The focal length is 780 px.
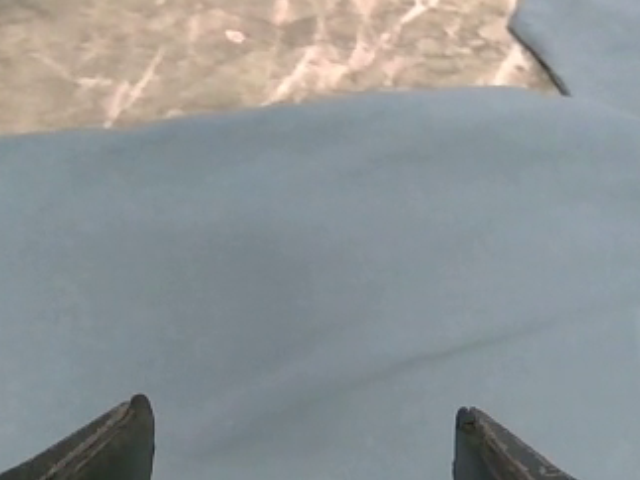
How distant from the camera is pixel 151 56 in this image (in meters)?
0.347

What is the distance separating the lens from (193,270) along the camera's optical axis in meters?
0.325

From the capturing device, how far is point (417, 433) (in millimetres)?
335

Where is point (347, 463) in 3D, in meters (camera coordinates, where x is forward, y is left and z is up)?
(0.322, -0.012, -0.095)

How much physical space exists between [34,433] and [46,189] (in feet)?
0.319

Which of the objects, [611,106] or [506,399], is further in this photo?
[611,106]

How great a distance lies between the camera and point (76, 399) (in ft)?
0.976

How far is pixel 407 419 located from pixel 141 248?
135 millimetres

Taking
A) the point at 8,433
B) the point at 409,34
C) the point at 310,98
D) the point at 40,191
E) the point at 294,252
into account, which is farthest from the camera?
the point at 409,34

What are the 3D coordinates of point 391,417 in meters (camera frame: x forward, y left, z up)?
(0.333, -0.031, -0.078)

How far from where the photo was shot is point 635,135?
0.415 metres

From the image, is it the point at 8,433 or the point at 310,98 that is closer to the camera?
the point at 8,433

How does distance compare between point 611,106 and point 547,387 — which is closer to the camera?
point 547,387

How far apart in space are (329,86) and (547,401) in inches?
7.05

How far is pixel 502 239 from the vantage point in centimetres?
37.4

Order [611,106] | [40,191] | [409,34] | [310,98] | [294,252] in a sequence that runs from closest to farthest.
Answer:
1. [40,191]
2. [294,252]
3. [310,98]
4. [409,34]
5. [611,106]

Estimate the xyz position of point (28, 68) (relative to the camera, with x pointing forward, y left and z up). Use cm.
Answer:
(33.0, 12.0, 7.0)

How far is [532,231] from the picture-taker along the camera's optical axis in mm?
380

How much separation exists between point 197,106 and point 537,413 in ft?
0.683

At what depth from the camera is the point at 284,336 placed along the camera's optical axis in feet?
1.080

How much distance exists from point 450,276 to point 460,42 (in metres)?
0.121

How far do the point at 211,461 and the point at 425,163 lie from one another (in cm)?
16.9

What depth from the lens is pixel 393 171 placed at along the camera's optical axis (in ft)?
1.201
